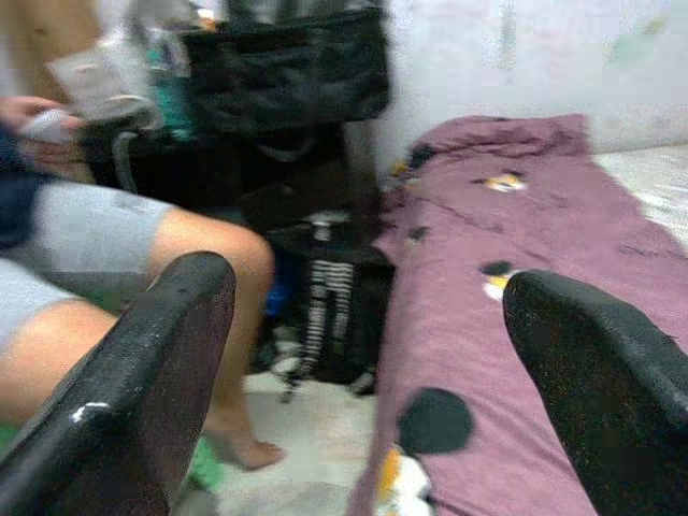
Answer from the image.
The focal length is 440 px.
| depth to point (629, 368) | 64 mm |
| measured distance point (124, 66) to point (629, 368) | 1336 mm |
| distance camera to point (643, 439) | 61 mm |
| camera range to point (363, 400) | 1080 mm |
